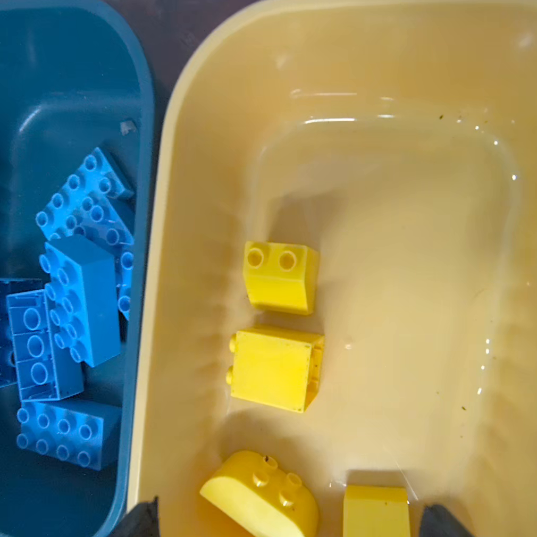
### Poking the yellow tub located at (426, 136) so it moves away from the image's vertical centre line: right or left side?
left

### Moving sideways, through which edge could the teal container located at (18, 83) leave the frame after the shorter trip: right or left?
left

